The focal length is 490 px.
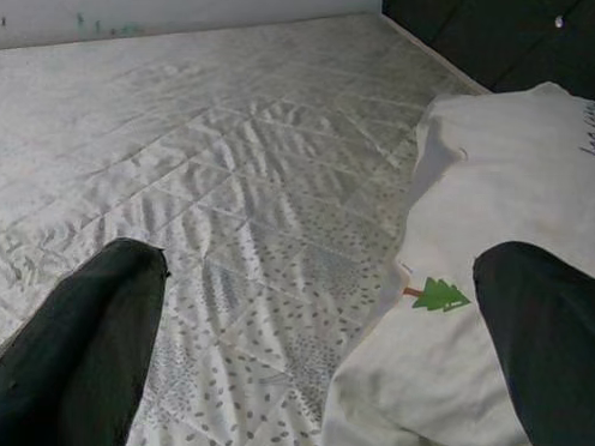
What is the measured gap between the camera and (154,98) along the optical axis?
1018 millimetres

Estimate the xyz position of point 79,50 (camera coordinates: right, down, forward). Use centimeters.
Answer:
(-55.1, -43.4, 122.4)

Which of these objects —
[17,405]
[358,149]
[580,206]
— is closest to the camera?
[17,405]

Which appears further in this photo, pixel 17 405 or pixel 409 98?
pixel 409 98

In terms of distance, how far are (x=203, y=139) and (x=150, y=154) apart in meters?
0.098

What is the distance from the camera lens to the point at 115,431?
77 mm

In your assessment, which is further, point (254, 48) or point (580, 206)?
point (254, 48)

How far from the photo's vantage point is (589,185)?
489 mm

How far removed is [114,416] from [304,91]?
1.010 meters

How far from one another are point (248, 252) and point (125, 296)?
584 mm

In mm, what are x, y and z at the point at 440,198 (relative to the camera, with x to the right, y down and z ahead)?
(155, -26, 539)

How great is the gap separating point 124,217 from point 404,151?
0.477 meters

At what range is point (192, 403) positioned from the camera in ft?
1.601

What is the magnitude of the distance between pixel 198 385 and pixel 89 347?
1.543 feet

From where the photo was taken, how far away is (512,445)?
0.381 m

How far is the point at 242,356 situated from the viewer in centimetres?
53.1

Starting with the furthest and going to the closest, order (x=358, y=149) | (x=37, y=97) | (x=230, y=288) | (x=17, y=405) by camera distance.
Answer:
(x=37, y=97) > (x=358, y=149) > (x=230, y=288) > (x=17, y=405)

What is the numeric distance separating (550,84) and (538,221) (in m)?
0.351

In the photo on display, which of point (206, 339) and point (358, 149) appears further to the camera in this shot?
point (358, 149)

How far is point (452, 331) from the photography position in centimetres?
41.1

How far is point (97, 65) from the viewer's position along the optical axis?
1152 mm

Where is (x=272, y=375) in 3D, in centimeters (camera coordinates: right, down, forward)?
(-2.6, 16.1, 51.4)

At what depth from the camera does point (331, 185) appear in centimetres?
78.1
